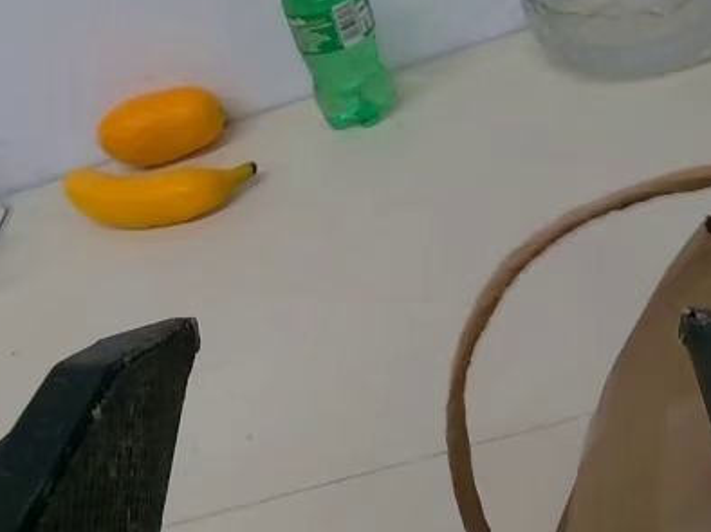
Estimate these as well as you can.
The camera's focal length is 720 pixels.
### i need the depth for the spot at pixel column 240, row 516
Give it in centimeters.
32.1

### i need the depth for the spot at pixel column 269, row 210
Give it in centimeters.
51.7

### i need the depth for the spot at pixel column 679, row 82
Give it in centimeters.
49.0

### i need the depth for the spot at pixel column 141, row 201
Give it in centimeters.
53.1

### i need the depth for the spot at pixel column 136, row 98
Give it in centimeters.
60.8

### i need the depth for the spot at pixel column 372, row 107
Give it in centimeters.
56.4

